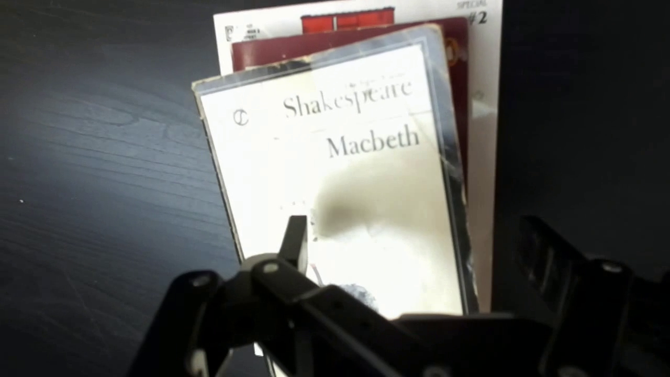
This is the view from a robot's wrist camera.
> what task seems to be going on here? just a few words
probably picking up or stacking books
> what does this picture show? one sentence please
a black gripper is over a small stack of books on a dark surface, with a worn copy of shakespeare's macbeth on top.
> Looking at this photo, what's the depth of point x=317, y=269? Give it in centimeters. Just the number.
17.4
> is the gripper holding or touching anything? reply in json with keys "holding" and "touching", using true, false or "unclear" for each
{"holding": false, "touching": "unclear"}
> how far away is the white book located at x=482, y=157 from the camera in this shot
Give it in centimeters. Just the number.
18.1
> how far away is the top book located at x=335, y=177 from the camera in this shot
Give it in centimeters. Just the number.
16.2
